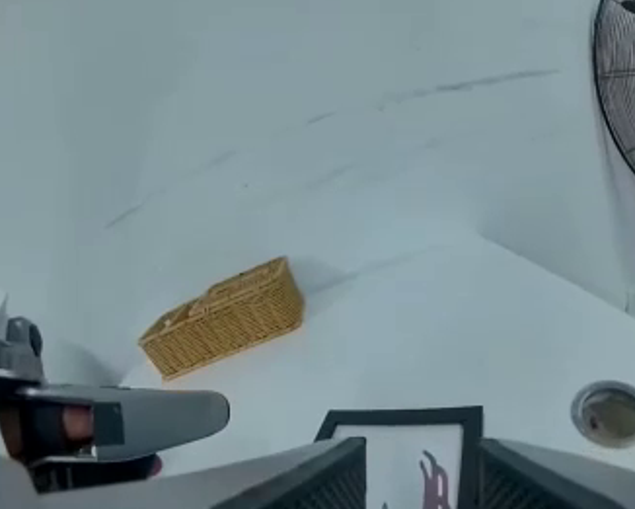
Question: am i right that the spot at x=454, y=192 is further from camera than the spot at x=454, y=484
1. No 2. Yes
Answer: 2. Yes

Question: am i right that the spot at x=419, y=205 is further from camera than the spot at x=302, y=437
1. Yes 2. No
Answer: 1. Yes

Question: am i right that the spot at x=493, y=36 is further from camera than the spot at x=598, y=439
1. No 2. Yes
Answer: 2. Yes

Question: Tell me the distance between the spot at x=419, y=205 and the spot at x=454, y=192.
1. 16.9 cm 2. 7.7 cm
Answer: 2. 7.7 cm

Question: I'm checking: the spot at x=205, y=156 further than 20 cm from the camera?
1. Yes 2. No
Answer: 1. Yes

